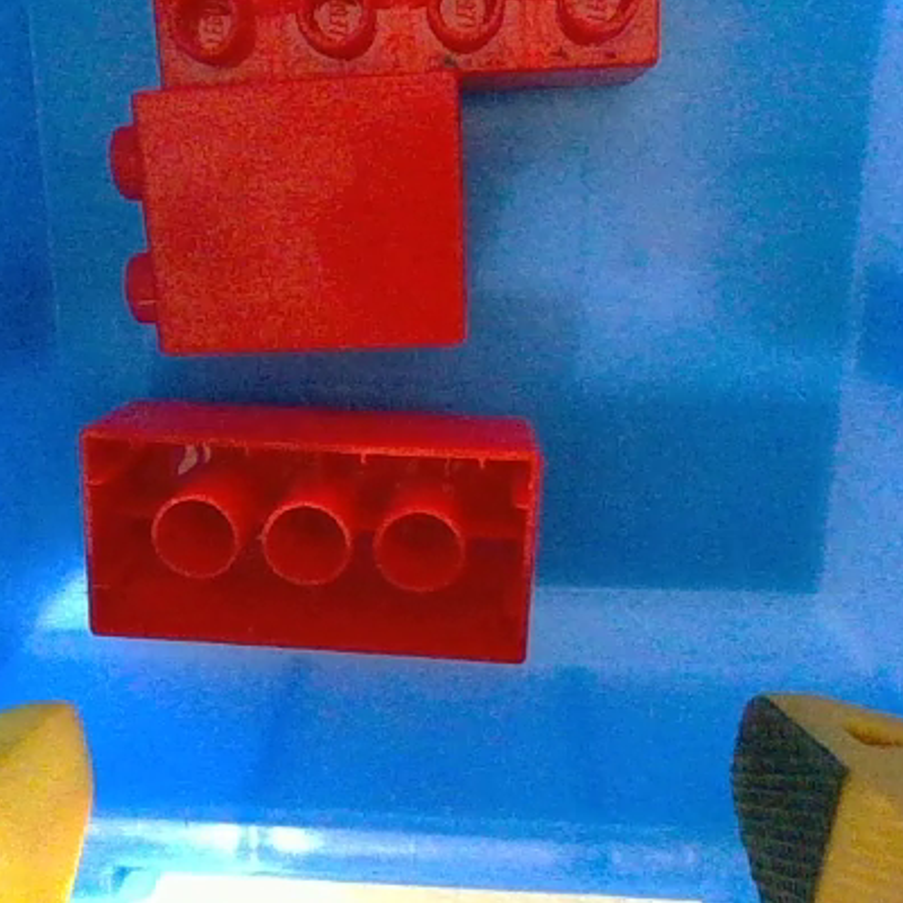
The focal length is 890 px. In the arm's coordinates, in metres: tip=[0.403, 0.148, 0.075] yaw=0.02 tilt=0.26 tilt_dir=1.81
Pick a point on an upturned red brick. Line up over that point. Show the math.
Upturned red brick: at (310, 524)
Spot straight below the gripper: (425, 608)
Offset right in the picture ≈ -0.017 m
Offset up in the picture ≈ 0.012 m
Picture right, in the arm's axes = (cos(yaw), sin(yaw)) = (cos(0.02), sin(0.02)) = (1.000, 0.020)
Picture up, in the arm's axes = (-sin(yaw), cos(yaw)) = (-0.020, 1.000)
Move = offset right × picture right + offset up × picture up = -0.017 × (1.000, 0.020) + 0.012 × (-0.020, 1.000) = (-0.017, 0.012) m
Goal = tip + move = (0.403, 0.148) + (-0.017, 0.012) = (0.386, 0.160) m
Length of the move = √((-0.017)² + 0.012²) = 0.021 m
Lined up before moving (within 0.02 m)? 0.021 ≥ 0.02, so no
